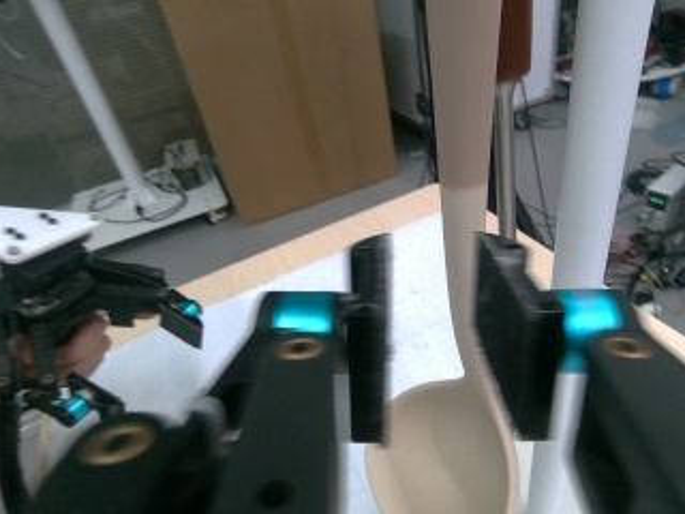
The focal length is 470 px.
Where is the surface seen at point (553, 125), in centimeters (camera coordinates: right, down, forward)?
(108.2, -67.6, 229.0)

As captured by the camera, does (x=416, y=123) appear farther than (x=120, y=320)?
Yes

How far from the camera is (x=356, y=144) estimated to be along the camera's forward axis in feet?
6.549

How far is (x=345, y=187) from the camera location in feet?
6.834

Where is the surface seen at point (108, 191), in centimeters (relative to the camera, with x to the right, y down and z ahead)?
(-113.8, -32.0, 238.3)

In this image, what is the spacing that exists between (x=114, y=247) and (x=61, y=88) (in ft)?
2.589

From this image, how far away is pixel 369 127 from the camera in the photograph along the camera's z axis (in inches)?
77.80

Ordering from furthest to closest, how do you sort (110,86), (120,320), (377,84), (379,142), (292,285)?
(110,86)
(379,142)
(377,84)
(292,285)
(120,320)

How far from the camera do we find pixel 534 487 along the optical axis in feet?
0.860

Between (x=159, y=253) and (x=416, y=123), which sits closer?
(x=159, y=253)

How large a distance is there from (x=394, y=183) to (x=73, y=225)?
6.033 ft

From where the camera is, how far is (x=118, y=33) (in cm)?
212.0

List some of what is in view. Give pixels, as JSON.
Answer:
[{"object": "pale handle", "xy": [463, 215]}]

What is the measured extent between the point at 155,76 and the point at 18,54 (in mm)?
528

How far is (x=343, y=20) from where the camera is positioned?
1.728 meters

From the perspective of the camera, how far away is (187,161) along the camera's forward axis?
223.3 centimetres

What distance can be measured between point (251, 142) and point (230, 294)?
1.338 m

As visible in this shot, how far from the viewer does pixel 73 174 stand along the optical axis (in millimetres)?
2419
